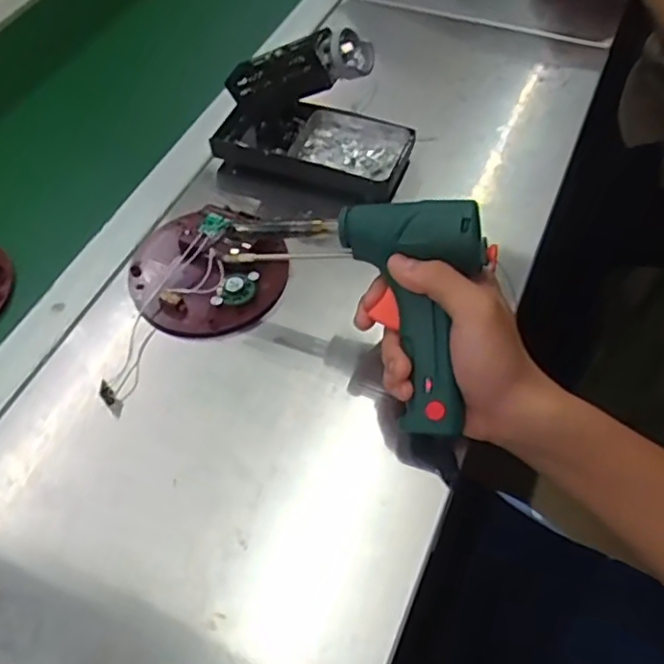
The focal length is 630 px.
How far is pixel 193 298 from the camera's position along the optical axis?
47.0cm

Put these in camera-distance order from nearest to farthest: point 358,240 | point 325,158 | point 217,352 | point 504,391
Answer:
point 504,391, point 358,240, point 217,352, point 325,158

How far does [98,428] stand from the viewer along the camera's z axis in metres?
0.438

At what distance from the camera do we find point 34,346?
470 millimetres

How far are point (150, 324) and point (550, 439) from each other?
294mm

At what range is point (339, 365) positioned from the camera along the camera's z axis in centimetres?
54.1

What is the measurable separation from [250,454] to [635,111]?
2.066 ft

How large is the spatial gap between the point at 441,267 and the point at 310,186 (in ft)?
0.728

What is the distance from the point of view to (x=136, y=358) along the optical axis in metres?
0.463

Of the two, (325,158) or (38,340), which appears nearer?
(38,340)

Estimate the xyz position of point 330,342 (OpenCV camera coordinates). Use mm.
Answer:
(-2, 9, 544)

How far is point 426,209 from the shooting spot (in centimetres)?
38.2

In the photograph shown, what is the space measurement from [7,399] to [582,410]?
0.381 meters

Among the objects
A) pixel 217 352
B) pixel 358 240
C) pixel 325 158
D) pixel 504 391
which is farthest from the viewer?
pixel 325 158

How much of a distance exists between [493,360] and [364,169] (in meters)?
0.254

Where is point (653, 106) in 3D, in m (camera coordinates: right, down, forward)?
(0.371, -0.260, 0.731)

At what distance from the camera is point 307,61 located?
0.487 m

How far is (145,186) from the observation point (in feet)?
1.789

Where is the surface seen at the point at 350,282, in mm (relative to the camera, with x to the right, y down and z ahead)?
(14, -39, 500)

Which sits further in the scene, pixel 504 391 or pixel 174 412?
pixel 174 412

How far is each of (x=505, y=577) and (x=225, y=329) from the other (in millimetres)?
307

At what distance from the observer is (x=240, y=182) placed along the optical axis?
1.917 feet

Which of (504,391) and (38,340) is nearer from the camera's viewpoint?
(504,391)
